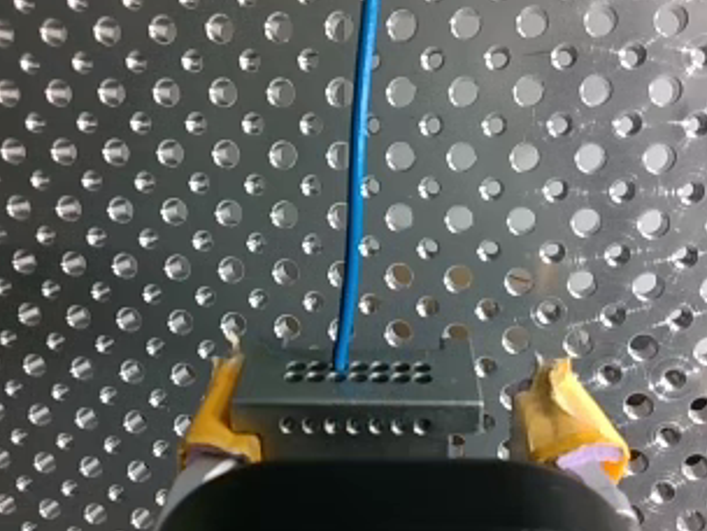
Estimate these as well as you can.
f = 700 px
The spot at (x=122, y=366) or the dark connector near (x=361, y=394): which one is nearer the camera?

the dark connector near (x=361, y=394)

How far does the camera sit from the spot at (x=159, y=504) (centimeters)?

about 27cm

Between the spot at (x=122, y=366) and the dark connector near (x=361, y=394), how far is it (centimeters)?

about 17cm

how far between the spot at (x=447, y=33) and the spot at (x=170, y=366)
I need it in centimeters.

about 15cm

